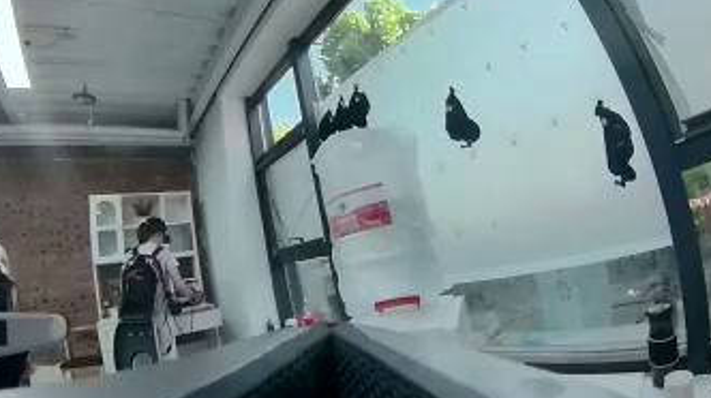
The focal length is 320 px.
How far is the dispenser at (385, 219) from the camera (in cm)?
77.9
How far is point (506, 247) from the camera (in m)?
1.20
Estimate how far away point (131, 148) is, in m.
3.48
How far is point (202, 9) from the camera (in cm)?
229.0
